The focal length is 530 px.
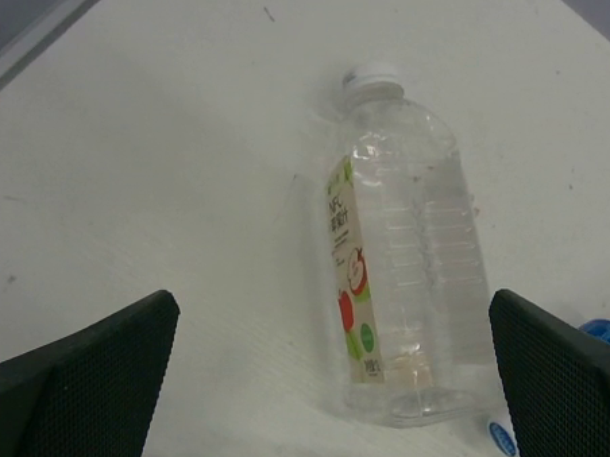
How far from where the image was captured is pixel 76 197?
337 mm

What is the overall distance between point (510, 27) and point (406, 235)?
0.895 ft

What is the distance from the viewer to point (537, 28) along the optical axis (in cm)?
46.1

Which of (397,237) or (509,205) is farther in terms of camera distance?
(509,205)

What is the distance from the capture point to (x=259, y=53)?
0.39m

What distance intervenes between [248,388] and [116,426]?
0.22 metres

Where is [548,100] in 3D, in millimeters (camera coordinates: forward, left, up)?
(444, -213, 113)

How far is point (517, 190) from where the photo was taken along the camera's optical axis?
413 millimetres

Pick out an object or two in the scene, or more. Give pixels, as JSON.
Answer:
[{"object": "clear bottle", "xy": [408, 264]}]

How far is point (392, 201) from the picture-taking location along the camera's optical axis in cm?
29.9

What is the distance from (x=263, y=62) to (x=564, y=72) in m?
0.27

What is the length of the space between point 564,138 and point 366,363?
28.2 centimetres

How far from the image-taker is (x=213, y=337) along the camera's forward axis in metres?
0.33

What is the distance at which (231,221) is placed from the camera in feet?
1.16

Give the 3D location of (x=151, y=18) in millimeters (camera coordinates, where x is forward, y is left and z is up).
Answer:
(379, 106, 146)

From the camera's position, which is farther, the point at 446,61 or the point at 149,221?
the point at 446,61

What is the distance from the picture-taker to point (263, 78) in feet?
1.27
